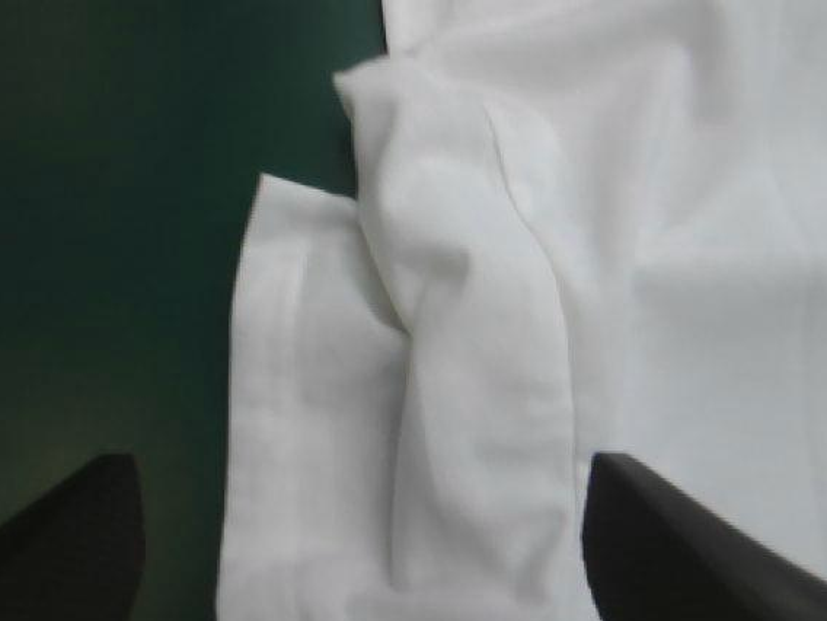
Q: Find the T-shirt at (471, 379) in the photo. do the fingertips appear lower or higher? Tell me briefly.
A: The fingertips are lower in the photo.
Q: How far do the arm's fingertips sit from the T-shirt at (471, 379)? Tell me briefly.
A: The T-shirt at (471, 379) is 3.4 inches away.
